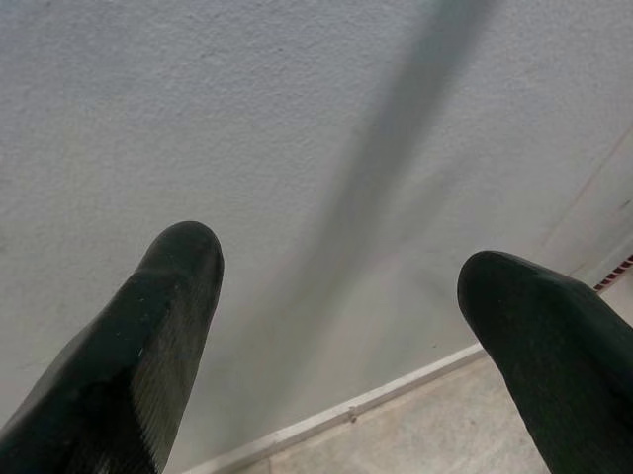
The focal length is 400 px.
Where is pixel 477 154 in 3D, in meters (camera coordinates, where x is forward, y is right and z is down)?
(0.276, 0.110, -0.058)

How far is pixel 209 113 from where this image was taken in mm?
175

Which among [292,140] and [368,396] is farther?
[368,396]

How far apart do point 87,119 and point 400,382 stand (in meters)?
0.703

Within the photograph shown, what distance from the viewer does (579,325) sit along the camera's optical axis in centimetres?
6.5

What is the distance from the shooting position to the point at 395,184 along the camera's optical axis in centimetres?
26.6

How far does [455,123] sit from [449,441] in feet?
2.361

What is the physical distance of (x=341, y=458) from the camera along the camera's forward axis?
28.88 inches

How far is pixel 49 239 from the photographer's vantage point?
0.612 ft

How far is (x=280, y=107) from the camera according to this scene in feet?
0.617

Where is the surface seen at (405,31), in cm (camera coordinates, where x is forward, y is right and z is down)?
(18.4, 4.0, -9.6)

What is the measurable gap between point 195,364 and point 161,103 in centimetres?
11.9

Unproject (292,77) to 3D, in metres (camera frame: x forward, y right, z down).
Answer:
(0.179, -0.012, -0.073)

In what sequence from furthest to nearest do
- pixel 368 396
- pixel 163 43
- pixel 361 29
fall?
pixel 368 396, pixel 361 29, pixel 163 43

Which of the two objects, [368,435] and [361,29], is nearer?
[361,29]

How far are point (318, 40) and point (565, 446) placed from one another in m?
0.165

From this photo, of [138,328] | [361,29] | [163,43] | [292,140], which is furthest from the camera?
[292,140]

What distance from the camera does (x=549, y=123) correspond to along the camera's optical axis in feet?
0.927

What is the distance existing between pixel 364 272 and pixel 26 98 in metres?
0.254

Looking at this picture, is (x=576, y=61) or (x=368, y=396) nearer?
(x=576, y=61)

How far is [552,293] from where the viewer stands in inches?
2.84

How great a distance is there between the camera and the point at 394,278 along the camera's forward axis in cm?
36.9

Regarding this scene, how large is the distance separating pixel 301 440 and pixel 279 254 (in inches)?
23.18
